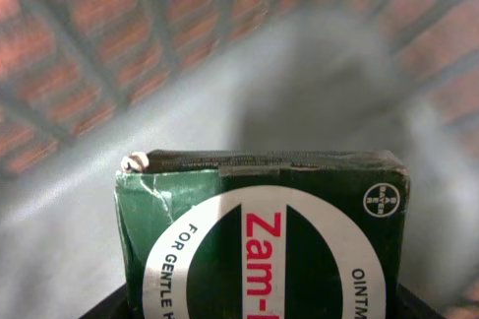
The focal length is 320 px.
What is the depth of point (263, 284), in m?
0.070
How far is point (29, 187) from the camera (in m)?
0.191
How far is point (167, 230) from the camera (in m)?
0.068
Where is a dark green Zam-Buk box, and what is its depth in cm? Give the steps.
Location: (260, 231)
Edges: (124, 252), (399, 252)
Size in pixels = 399 − 124 = 275 px
True size ≈ 6.0 cm
Depth = focal length × true size / size in pixels = 320 × 6.0 / 275 = 7.0 cm
